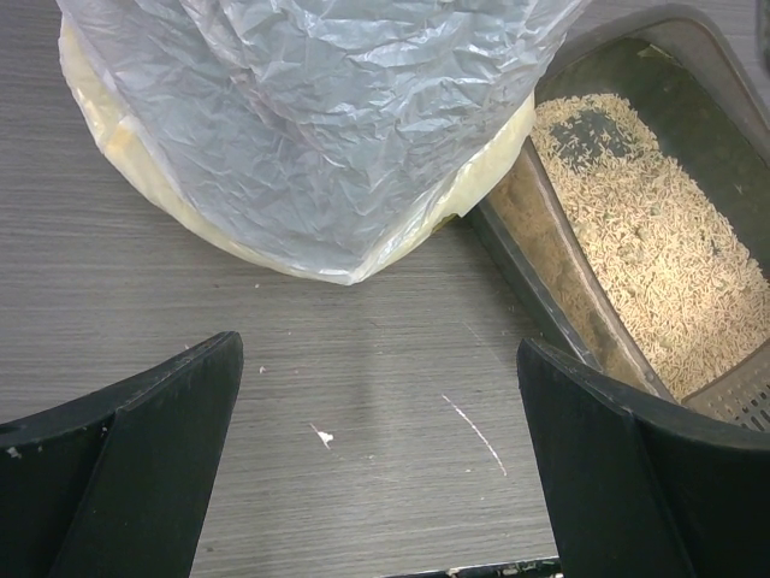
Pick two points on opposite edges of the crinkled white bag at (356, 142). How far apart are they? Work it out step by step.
Physical span ~ 26.3 cm
Edges: (96, 142), (521, 142)
Apparent span = 521 - 96 = 425 px
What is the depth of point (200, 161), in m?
0.228
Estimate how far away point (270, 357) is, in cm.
35.7
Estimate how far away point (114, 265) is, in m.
0.354
